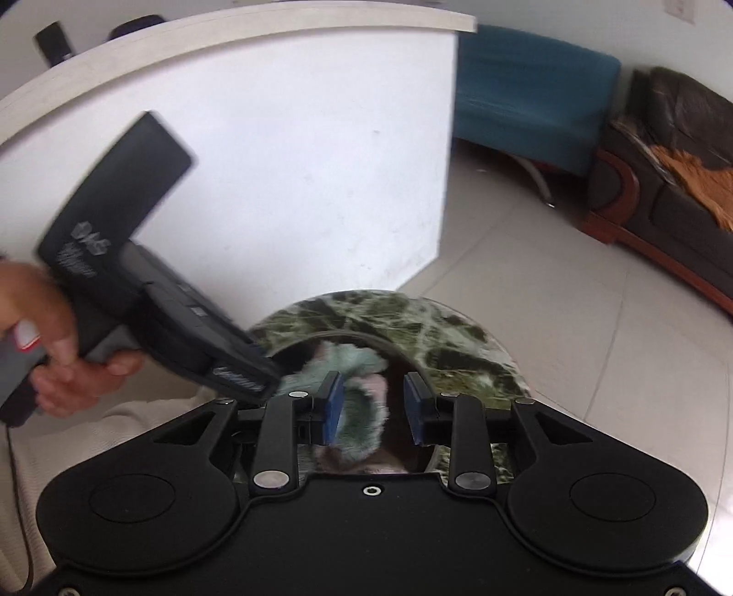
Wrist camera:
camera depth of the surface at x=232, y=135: 436 mm.
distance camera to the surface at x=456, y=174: 1705 mm.
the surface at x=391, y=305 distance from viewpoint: 344 mm.
